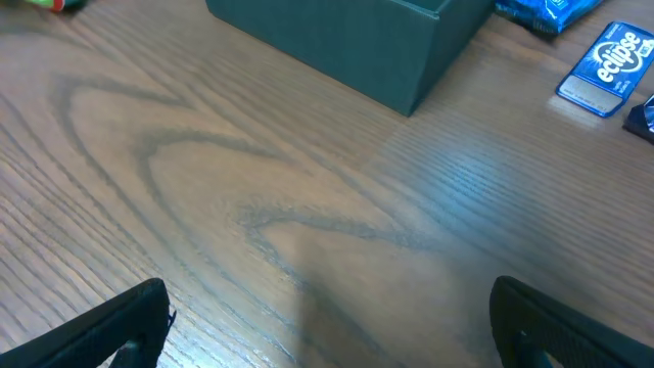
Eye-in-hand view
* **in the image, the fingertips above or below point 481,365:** above
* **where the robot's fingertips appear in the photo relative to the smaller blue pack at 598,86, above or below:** below
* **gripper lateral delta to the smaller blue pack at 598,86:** 19 cm right
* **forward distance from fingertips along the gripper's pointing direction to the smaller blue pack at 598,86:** 16 cm
